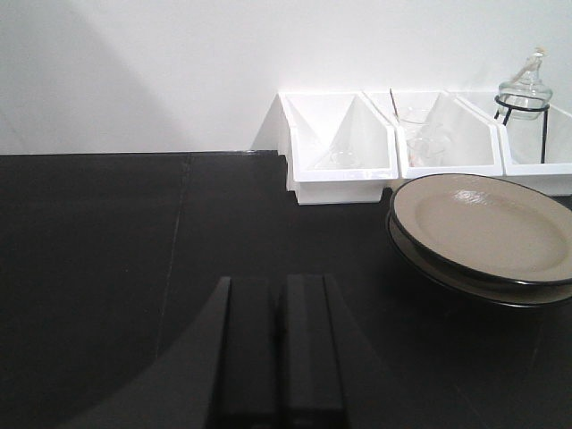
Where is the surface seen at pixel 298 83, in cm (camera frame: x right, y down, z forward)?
(3.8, -19.8, 78.2)

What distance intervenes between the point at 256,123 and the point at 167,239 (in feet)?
1.04

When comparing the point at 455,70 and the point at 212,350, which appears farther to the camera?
the point at 455,70

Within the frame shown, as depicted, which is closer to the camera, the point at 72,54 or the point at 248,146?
the point at 72,54

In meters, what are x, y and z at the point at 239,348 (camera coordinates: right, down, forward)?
(-0.007, 0.031, 0.089)

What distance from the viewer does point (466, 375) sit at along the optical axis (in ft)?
1.35

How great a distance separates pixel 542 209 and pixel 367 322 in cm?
27.1

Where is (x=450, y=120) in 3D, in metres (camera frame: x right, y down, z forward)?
(0.296, -0.127, 0.753)

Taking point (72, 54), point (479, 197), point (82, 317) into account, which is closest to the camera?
point (82, 317)

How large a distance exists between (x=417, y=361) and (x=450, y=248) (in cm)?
14.1

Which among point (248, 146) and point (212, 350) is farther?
point (248, 146)

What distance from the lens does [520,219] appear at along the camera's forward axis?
0.55 m

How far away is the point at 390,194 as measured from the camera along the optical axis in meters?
0.70

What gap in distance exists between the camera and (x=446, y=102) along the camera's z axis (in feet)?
2.57

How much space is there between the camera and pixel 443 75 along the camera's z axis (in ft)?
2.63

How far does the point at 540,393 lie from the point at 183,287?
0.36 metres

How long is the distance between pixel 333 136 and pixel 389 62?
0.525 ft

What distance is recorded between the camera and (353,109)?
792 mm

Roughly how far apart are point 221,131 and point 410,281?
0.45 m

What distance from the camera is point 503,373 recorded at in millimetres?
416

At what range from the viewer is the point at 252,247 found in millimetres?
574

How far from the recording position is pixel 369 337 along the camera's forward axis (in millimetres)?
448

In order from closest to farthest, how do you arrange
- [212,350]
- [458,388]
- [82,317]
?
[212,350] → [458,388] → [82,317]
